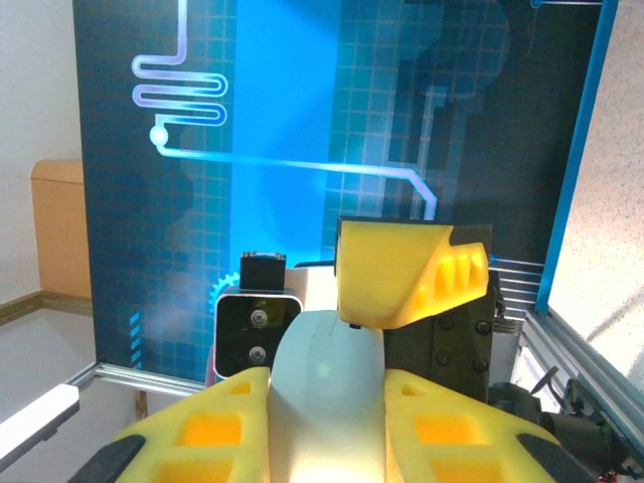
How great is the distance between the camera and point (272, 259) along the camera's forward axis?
0.197m

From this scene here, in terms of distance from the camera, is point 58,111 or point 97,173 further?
point 58,111

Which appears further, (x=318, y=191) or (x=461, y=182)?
(x=318, y=191)

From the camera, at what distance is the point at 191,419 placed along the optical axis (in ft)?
0.232

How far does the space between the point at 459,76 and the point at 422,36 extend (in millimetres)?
94

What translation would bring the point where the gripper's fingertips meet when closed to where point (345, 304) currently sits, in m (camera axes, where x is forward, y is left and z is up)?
(0.001, -0.004, 0.021)

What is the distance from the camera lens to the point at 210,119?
0.765 meters

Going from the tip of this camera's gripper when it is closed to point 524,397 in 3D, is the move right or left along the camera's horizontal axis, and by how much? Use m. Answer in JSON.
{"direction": "right", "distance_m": 0.226}

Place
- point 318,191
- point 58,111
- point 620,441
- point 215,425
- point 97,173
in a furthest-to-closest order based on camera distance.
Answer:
point 58,111 → point 97,173 → point 318,191 → point 620,441 → point 215,425

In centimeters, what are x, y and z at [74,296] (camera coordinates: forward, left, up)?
(192.9, 122.8, -25.1)

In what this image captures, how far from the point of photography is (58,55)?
66.48 inches

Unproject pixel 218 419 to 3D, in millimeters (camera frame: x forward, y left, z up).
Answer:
(71, 19, -31)

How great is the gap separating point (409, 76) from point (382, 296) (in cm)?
68.2

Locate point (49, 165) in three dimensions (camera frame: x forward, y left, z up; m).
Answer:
(1.789, 1.256, 0.367)

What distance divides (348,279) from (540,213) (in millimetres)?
717

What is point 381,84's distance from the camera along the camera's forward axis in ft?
2.290

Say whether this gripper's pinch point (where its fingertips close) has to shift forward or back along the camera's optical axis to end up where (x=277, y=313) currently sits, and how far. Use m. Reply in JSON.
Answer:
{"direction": "forward", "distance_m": 0.092}

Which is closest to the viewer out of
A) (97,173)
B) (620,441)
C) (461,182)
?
(620,441)

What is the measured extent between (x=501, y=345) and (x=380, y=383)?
772 millimetres

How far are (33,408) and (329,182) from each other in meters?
0.685

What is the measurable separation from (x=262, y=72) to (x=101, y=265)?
1.833ft

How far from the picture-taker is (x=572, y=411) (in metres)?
0.507

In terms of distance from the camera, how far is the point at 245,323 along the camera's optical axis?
184mm

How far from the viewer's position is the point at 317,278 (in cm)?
20.5

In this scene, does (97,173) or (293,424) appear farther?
(97,173)

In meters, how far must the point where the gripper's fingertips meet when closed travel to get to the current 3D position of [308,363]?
0.014

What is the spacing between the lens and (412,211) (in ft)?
2.417
